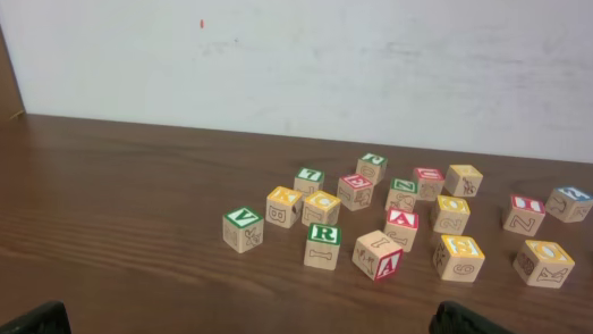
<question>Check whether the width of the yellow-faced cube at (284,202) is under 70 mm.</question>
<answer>Yes</answer>
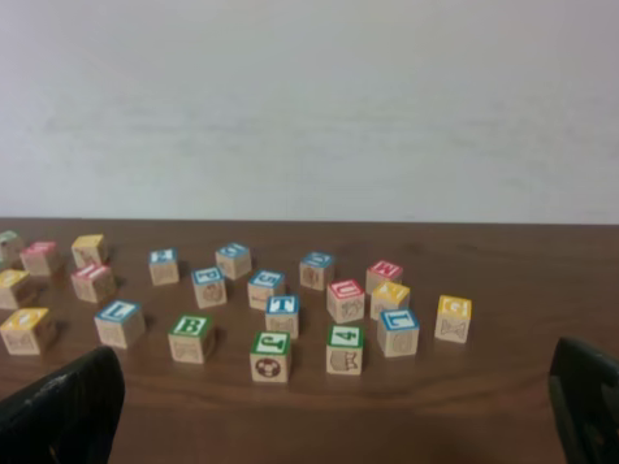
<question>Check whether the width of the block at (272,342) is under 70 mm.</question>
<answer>Yes</answer>
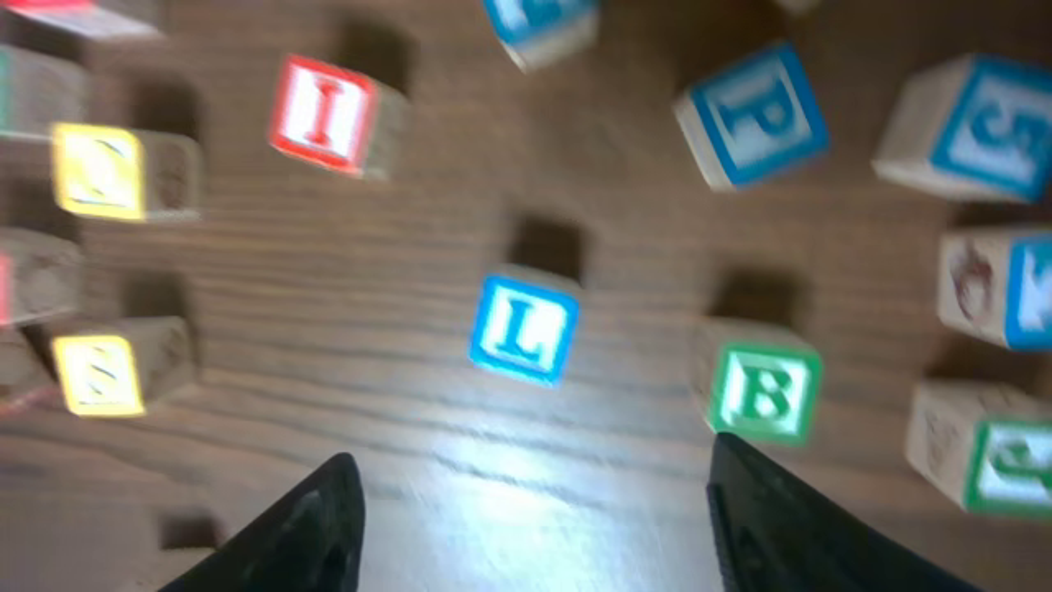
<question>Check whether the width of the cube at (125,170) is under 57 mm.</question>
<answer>Yes</answer>
